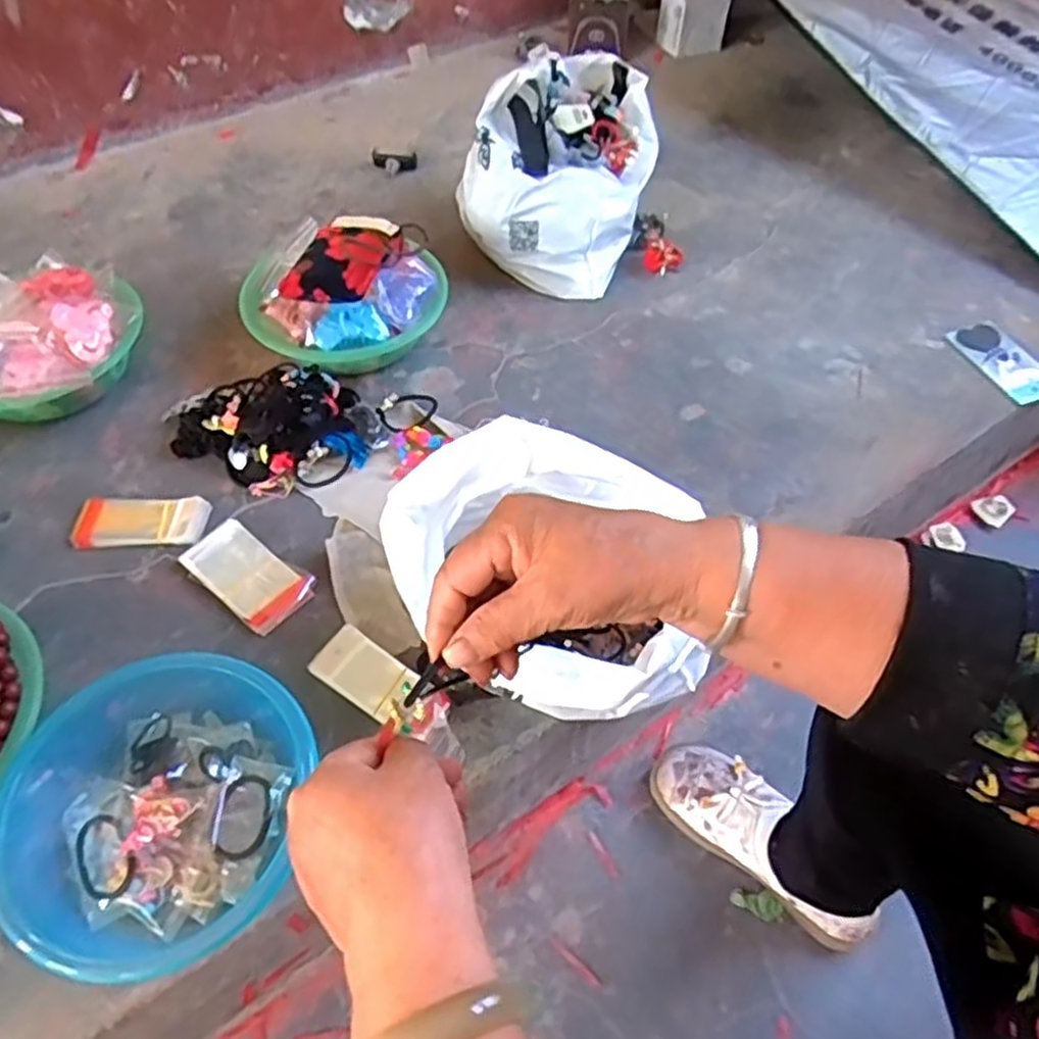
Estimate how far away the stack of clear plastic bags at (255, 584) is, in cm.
75.0
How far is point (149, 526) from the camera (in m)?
0.776
